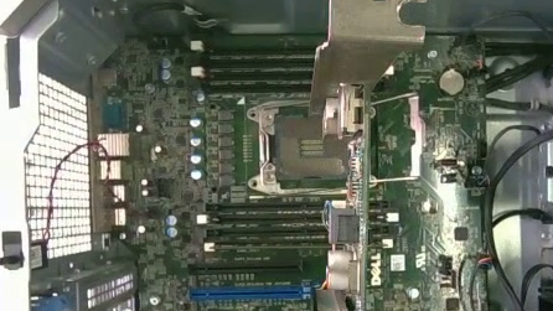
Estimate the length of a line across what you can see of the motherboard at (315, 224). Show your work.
Physical size ≈ 29.3 cm
Endpoints: (113, 232), (479, 218)
Apparent size = √((479 - 113)² + (232 - 218)²) = 366 px
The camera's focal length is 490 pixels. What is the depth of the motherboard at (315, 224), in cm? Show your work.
Depth = focal length · physical size / apparent size = 490 · 29.3 / 366 = 39.2 cm
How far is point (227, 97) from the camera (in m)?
0.390
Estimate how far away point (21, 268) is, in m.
0.243
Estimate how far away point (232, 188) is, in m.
0.392
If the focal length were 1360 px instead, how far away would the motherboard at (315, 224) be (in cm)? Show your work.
Depth = focal length · physical size / apparent size = 1360 · 29.3 / 366 = 108.9 cm
